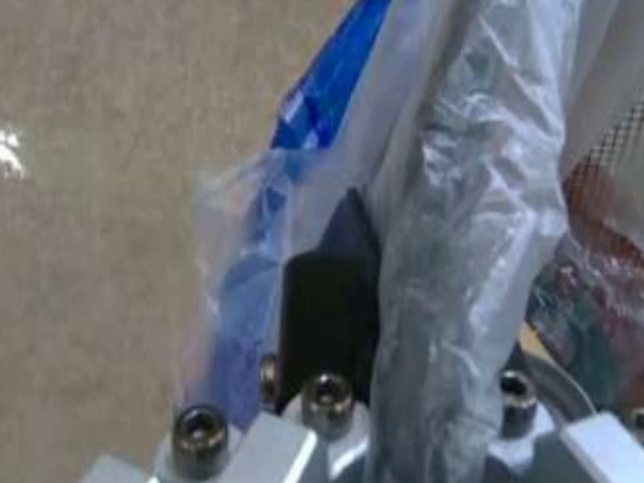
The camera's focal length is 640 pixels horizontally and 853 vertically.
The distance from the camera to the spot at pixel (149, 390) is 0.500 m.
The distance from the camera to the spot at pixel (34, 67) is 0.575 m.
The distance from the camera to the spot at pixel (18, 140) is 0.544 m.
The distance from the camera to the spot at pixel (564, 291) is 0.210 m.
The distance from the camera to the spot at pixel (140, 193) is 0.560 m.
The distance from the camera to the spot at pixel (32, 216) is 0.522 m.
